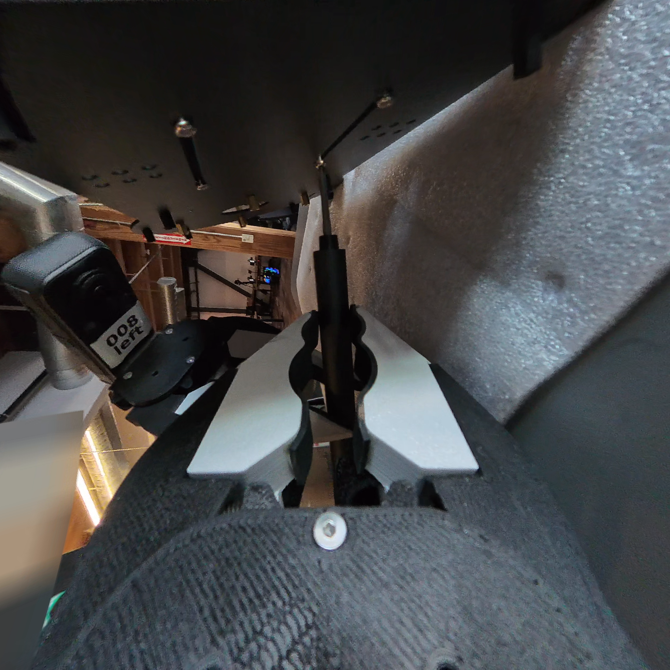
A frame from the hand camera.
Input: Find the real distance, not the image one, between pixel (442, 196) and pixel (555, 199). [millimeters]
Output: 45
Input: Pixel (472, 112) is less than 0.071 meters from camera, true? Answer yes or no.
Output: No
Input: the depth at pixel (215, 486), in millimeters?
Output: 61
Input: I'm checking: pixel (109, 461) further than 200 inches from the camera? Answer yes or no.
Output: No
